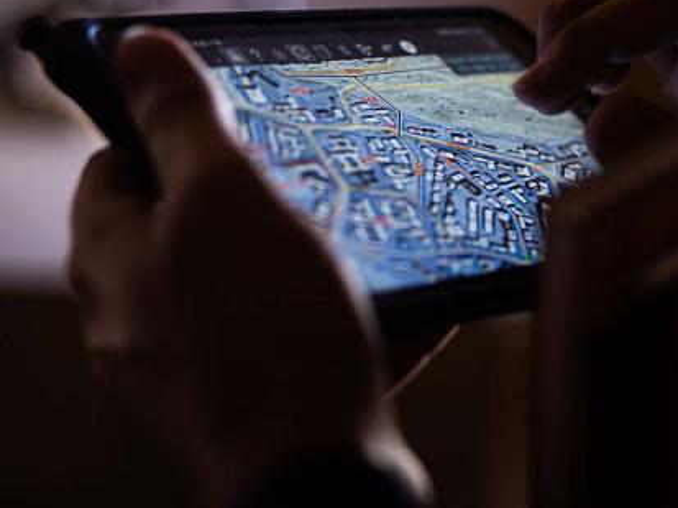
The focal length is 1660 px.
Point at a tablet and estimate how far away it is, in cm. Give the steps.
Position in the image: (380, 142)
Opposite edges: (35, 28), (547, 216)
Apparent size = sqrt((547 - 35)^2 + (216 - 28)^2) = 545 px
Real size: about 19.0 cm
Distance = focal length * real size / apparent size = 1660 * 19.0 / 545 = 57.9 cm
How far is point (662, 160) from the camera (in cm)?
39.4
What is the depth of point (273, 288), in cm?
42.3
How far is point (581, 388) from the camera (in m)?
0.394
